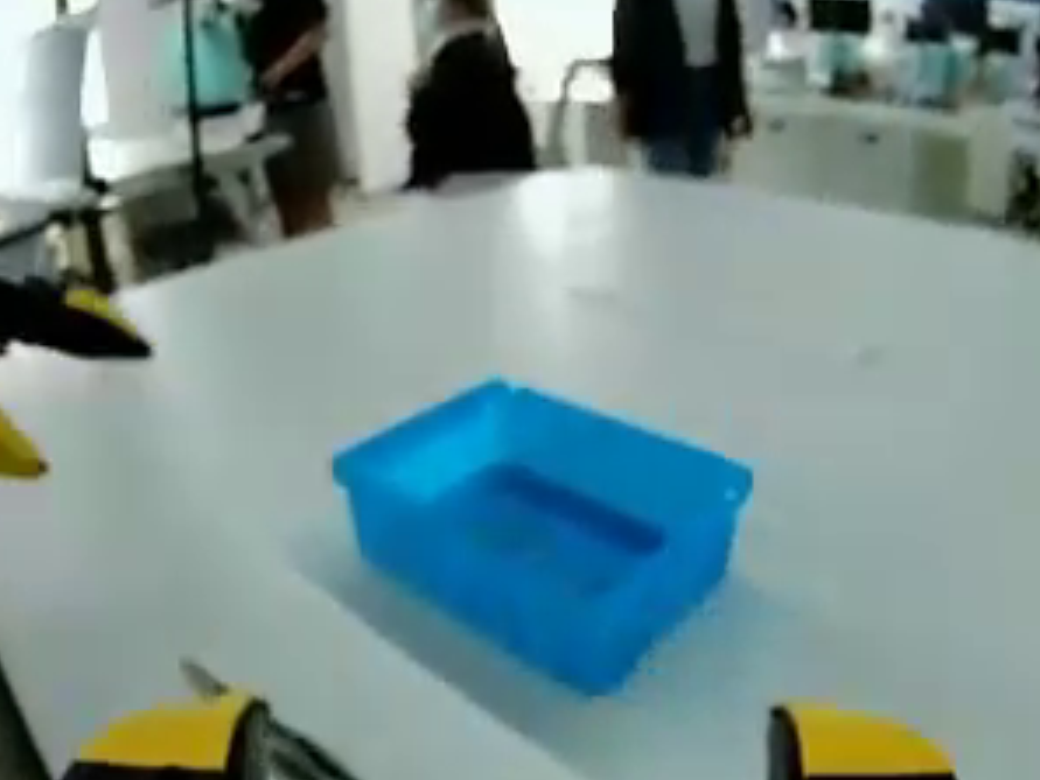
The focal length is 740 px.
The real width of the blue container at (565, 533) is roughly 181mm.
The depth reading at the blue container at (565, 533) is 374mm.
